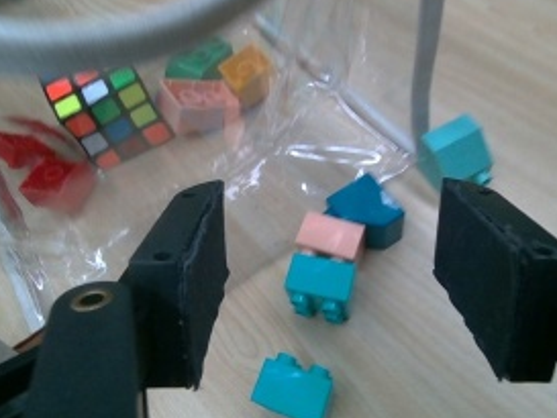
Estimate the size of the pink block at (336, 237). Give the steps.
True span ≈ 3.3 cm
Endpoints: (301, 229), (364, 244)
Span in pixels = √((364 − 301)² + (244 − 229)²) = 65 px
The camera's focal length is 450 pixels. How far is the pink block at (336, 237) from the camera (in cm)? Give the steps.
Distance from the camera = focal length × true span / span in pixels = 450 × 3.3 / 65 = 22.8 cm
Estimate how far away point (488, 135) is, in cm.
28.0
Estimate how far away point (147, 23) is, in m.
0.072
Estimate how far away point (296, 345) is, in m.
0.228
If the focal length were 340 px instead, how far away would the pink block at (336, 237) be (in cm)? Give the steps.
Distance from the camera = focal length × true span / span in pixels = 340 × 3.3 / 65 = 17.3 cm
